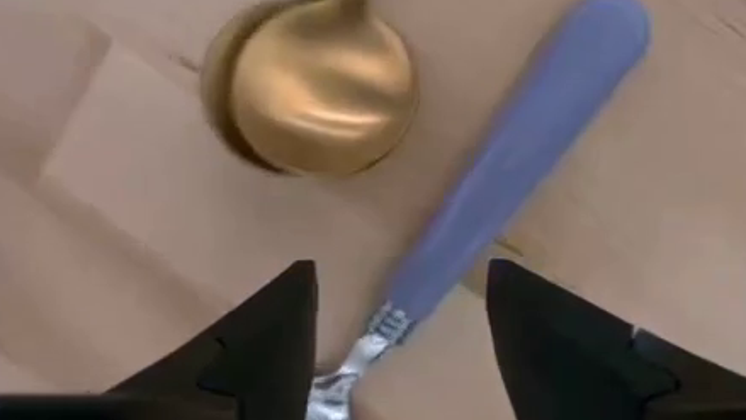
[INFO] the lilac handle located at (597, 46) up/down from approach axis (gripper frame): Up by 4.2 cm
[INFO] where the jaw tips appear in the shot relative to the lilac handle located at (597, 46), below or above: Below
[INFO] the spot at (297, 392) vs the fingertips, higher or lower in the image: Lower
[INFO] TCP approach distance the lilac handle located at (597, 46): 2.7 cm
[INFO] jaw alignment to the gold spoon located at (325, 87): Left by 1.7 cm and up by 3.5 cm
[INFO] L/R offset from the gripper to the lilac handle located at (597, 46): Right by 4.1 cm
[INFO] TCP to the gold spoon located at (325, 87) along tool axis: 1.4 cm
